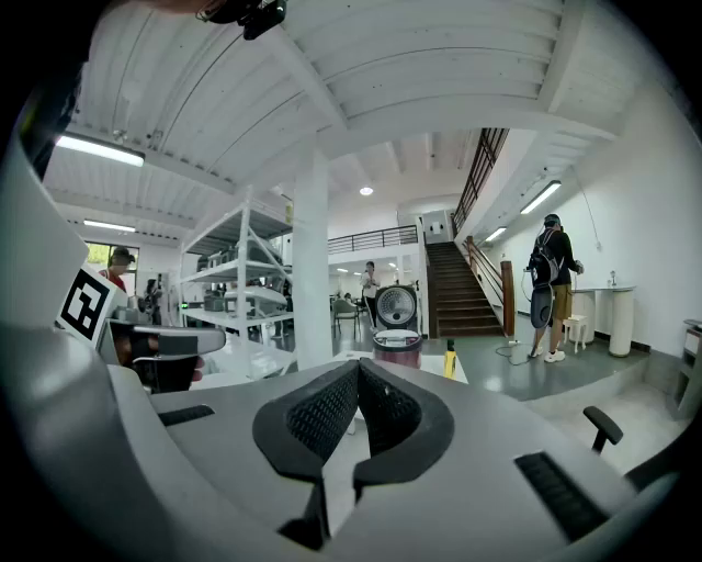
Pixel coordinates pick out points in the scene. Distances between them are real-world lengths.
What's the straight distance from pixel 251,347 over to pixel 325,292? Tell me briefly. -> Somewhere around 1.07 m.
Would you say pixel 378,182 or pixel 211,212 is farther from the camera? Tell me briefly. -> Probably pixel 378,182.
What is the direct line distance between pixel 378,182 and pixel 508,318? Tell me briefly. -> Somewhere around 6.39 m.
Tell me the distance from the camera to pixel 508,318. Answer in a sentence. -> It's about 2.19 m away.
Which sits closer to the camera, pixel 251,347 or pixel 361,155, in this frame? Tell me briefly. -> pixel 251,347
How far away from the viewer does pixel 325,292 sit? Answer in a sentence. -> Its depth is about 1.44 m.
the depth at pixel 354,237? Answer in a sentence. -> The depth is 7.04 m.
